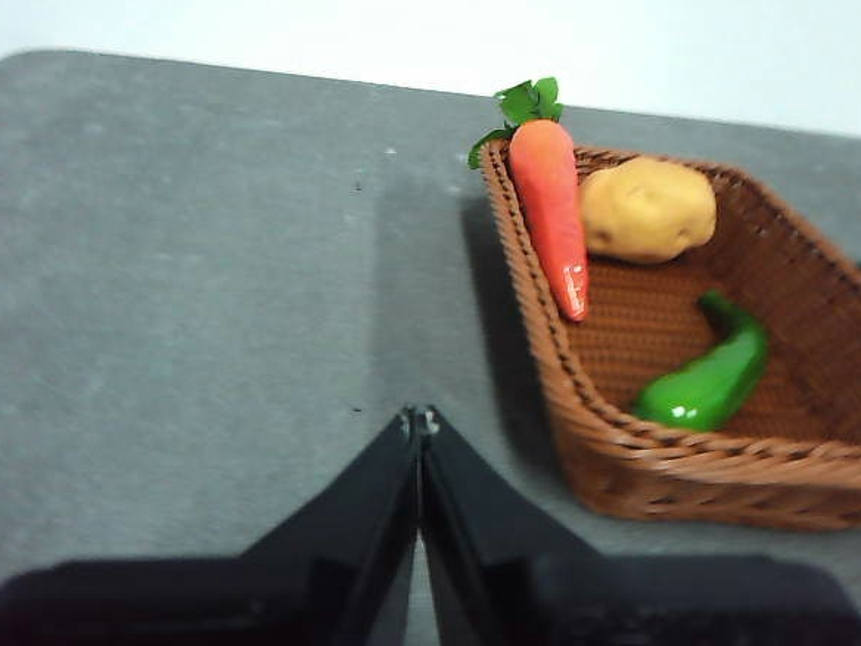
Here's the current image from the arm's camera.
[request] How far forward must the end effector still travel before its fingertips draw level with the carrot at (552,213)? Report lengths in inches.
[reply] 10.5 inches.
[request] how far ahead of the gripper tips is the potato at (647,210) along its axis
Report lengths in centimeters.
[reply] 28.0 centimeters.
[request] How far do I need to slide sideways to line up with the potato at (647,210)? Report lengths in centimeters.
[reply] 13.7 centimeters to the right.
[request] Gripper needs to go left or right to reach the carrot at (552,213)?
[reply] Right.
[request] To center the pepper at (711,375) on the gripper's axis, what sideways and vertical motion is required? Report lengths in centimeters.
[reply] 12.8 centimeters to the right / 6.6 centimeters down.
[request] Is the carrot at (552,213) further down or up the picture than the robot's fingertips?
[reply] Up.
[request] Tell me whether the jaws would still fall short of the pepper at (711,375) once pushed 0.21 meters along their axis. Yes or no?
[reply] No.
